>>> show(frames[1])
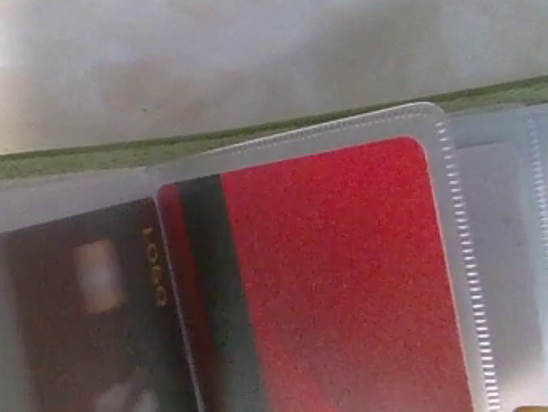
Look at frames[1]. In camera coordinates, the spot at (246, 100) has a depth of 14.2 cm.
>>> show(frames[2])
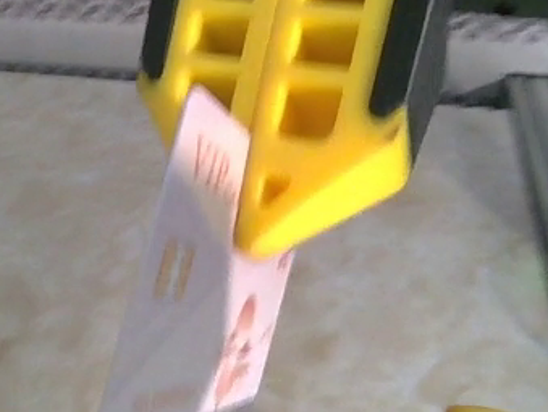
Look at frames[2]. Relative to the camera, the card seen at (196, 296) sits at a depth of 10.9 cm.
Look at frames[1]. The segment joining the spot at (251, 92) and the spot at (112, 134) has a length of 3.2 cm.
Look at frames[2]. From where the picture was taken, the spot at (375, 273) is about 48.4 cm away.
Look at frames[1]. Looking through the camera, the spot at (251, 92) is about 14.2 cm away.
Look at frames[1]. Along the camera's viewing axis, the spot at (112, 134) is 13.2 cm out.
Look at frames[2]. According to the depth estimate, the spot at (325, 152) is 11.4 cm from the camera.
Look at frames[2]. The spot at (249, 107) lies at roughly 11.7 cm from the camera.
